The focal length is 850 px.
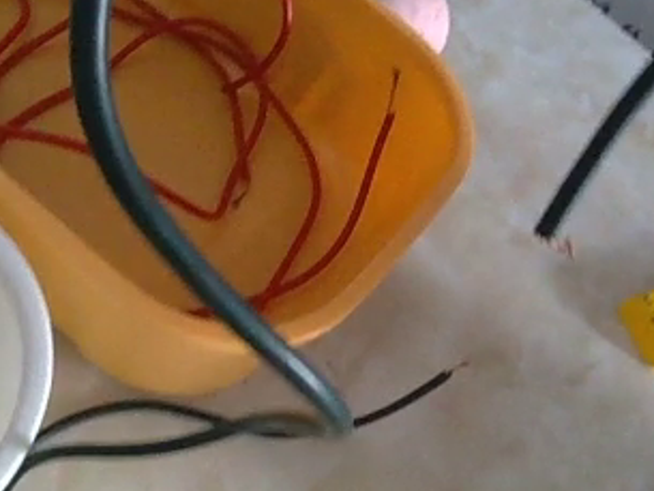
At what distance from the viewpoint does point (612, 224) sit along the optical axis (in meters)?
0.406

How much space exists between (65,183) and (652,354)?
0.248 metres

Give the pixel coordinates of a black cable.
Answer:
(95, 86)

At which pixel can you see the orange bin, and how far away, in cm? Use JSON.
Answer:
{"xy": [434, 149], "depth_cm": 29.9}

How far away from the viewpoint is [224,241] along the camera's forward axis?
0.988 feet

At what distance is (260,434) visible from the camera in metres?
0.271

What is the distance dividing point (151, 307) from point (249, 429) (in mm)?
83

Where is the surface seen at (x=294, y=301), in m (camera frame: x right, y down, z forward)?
(-0.011, 0.019, 0.293)

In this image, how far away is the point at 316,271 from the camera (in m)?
0.302

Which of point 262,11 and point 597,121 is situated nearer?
point 262,11

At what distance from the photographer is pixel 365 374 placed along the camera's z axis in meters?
0.301

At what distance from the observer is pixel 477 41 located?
44.2 cm

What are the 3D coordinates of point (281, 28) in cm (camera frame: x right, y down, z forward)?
(-1.8, -8.4, 32.9)

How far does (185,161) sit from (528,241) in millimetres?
156

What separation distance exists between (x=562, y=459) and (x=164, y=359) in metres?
0.169

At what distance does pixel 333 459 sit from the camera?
10.92 inches

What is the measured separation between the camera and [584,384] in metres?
0.342

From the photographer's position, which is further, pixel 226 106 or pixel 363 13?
pixel 226 106

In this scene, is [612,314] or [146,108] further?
[612,314]
